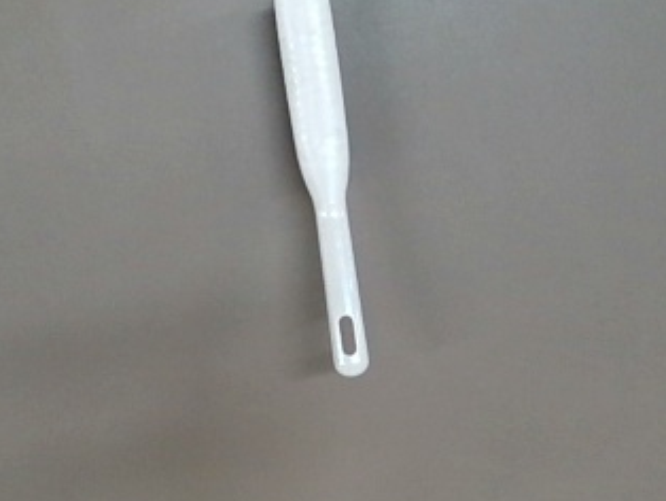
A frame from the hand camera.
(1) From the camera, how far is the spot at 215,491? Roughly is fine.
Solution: Approx. 67 centimeters
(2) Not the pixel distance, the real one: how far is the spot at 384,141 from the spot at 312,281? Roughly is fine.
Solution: Approx. 12 centimeters
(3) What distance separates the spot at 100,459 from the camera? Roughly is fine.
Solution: Approx. 66 centimeters
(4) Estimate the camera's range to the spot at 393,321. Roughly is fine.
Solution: Approx. 66 centimeters
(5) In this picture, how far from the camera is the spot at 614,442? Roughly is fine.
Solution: Approx. 69 centimeters
